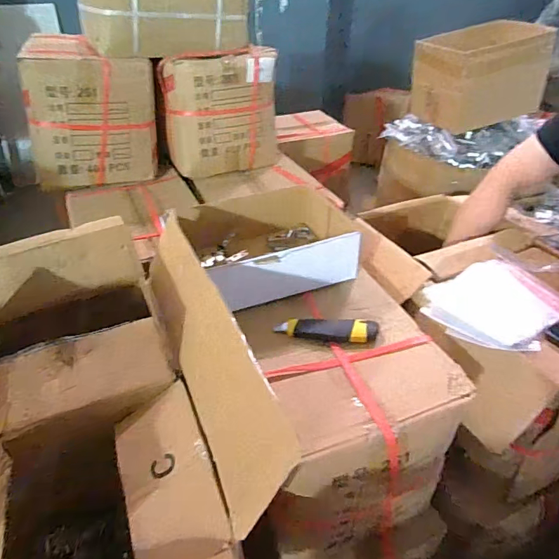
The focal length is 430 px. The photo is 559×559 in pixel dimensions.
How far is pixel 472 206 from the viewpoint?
0.950 m

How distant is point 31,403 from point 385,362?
0.492 meters

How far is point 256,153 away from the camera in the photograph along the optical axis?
1172 millimetres

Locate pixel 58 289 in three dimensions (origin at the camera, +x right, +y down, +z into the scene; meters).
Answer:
(-0.375, 0.017, 0.708)

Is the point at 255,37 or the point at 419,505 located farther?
the point at 255,37

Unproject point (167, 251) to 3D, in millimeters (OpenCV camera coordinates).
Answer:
(-180, -46, 676)

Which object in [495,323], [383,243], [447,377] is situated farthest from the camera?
[383,243]

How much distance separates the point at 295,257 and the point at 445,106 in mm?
1000

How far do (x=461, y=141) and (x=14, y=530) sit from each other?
1.443m

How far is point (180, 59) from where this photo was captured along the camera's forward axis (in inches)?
39.21

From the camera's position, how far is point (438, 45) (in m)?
1.309

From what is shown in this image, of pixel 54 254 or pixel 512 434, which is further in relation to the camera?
pixel 54 254

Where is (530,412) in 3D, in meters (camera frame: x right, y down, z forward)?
(0.339, 0.179, 0.623)

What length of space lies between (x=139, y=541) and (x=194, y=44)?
3.518 feet

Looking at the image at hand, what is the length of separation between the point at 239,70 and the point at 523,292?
0.803 m

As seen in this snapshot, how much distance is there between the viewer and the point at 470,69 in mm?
1286

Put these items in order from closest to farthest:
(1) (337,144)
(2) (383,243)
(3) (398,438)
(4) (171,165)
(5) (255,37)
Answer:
1. (3) (398,438)
2. (2) (383,243)
3. (4) (171,165)
4. (1) (337,144)
5. (5) (255,37)

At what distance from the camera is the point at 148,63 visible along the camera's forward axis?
100.4cm

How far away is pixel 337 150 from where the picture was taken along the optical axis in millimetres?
1497

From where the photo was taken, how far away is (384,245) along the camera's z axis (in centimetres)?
83.6

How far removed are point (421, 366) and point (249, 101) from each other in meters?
0.805

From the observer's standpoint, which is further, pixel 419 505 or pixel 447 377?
pixel 419 505

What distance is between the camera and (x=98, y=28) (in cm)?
93.9
